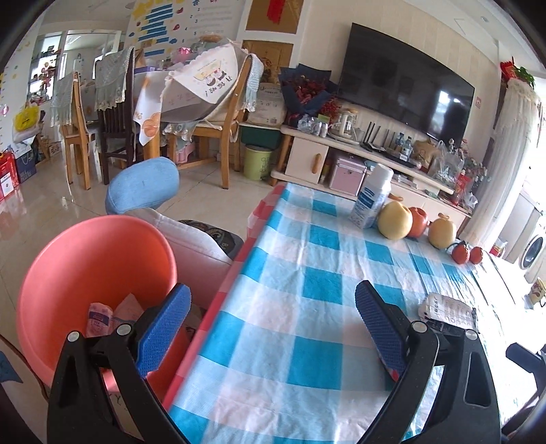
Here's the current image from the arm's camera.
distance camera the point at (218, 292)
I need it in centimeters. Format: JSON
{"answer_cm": 23.7}

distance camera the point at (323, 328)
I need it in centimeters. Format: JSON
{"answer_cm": 21.7}

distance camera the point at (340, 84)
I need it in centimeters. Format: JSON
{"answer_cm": 126.3}

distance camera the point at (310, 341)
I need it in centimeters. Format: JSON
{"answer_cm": 20.2}

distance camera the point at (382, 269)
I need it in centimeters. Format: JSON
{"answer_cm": 32.2}

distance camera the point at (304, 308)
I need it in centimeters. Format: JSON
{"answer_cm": 23.8}

